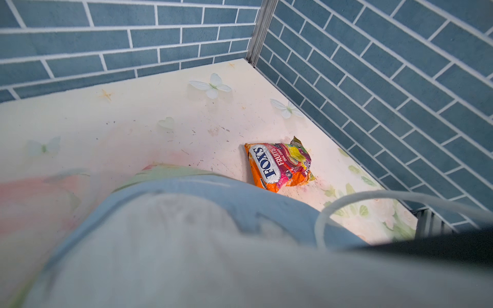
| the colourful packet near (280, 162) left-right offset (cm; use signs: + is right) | 8 |
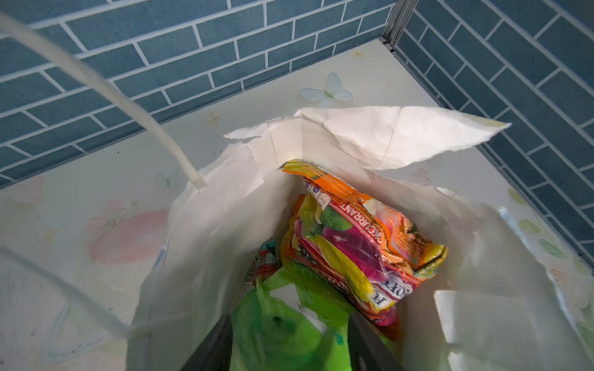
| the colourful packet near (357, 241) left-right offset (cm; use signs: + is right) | 4 |
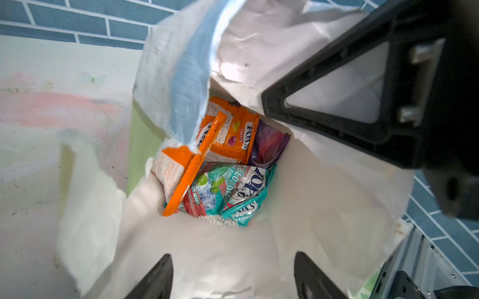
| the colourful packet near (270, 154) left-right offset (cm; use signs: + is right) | 5 |
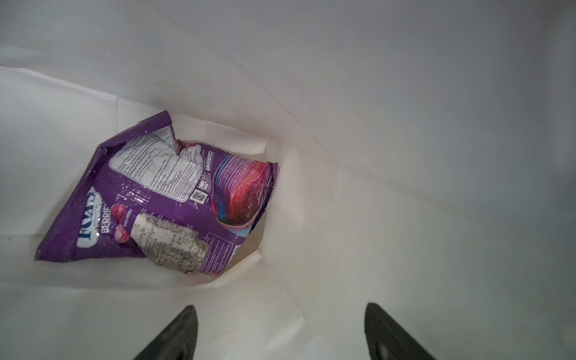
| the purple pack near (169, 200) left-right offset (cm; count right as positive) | -10 |
